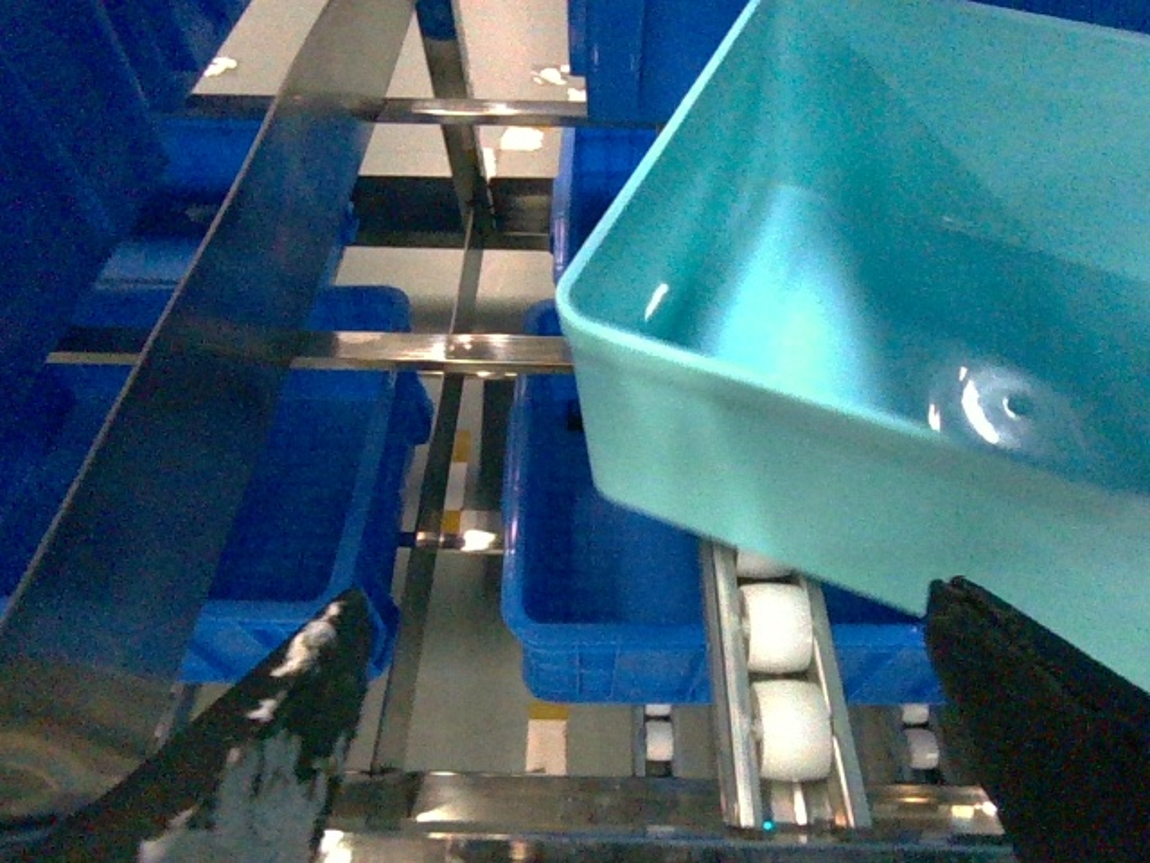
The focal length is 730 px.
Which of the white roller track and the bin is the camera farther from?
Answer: bin
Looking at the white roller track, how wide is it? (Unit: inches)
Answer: 0.9
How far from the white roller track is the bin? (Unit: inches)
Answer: 6.6
